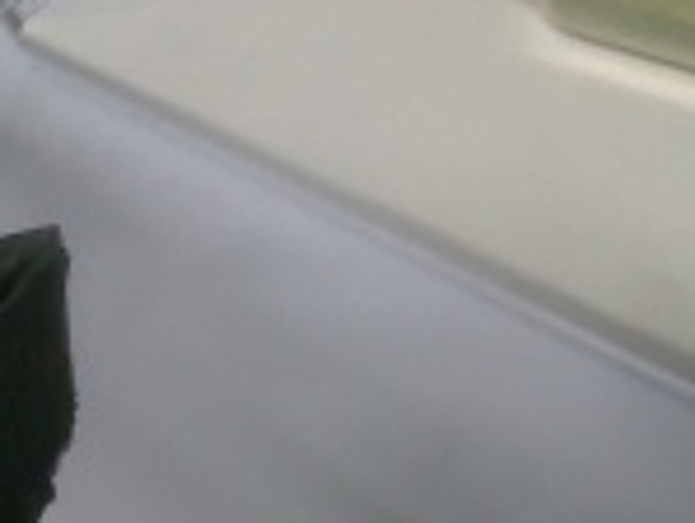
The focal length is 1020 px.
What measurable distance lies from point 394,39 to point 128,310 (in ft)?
0.279

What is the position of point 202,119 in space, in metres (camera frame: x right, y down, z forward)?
(-0.033, -0.033, 0.232)

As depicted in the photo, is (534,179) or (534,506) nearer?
(534,506)

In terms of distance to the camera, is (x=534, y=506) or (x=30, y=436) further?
(x=534, y=506)

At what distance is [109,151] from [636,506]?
154mm

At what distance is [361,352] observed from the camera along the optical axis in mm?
199

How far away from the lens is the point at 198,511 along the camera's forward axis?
188 mm

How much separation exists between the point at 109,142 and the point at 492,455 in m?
0.133

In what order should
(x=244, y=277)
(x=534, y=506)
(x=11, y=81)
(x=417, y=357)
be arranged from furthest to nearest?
(x=11, y=81) → (x=244, y=277) → (x=417, y=357) → (x=534, y=506)

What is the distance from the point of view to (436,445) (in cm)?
18.3

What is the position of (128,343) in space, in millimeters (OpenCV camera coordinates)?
(-47, 17, 216)

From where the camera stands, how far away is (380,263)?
8.32 inches

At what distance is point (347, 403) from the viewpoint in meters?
0.193

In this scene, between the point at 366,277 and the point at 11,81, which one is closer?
the point at 366,277

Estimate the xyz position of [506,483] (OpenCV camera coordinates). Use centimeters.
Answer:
(2.7, 3.8, 17.5)

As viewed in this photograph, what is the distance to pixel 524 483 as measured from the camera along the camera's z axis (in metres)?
0.174

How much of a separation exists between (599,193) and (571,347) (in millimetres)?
29

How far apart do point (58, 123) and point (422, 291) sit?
119mm

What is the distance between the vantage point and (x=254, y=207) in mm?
230

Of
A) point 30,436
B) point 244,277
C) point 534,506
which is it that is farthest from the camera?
point 244,277

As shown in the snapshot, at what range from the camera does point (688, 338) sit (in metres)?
0.167

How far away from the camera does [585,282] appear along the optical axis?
17.9cm

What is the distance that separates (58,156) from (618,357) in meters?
0.151
